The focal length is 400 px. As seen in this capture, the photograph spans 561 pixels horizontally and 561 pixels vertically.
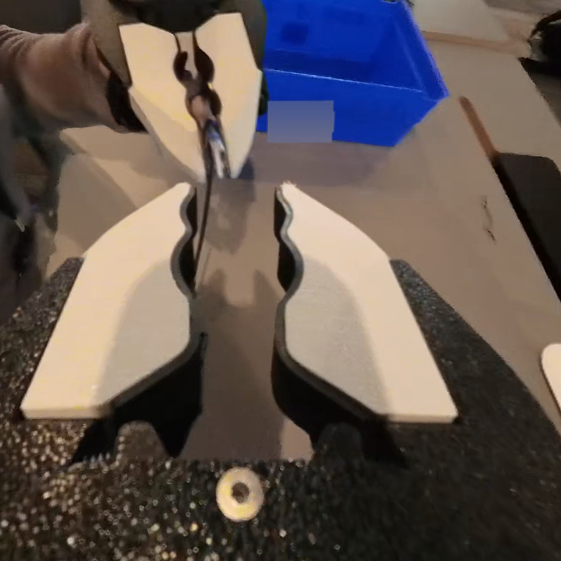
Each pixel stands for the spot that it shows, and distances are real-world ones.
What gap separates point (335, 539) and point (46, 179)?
0.44 m

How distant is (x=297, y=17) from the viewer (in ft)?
1.74

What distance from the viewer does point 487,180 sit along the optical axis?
0.57m

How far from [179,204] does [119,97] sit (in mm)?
120

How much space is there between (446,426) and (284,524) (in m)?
0.03

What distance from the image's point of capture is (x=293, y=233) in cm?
10.3

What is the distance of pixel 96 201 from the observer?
389 millimetres

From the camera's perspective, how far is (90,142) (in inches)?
16.28

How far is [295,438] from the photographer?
360 millimetres

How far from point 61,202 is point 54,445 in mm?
387

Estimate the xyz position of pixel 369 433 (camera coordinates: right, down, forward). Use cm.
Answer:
(1.3, 2.3, 7.0)

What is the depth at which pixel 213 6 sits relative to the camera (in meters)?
0.19

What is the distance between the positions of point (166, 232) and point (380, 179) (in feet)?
1.51

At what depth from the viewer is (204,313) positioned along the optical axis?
14.86 inches

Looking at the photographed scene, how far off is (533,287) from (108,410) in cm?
54.3

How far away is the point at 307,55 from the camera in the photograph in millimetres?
583

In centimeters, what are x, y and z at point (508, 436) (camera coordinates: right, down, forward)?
(3.3, 2.2, 6.9)

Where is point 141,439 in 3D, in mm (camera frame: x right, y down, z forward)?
(-21, 23, 61)
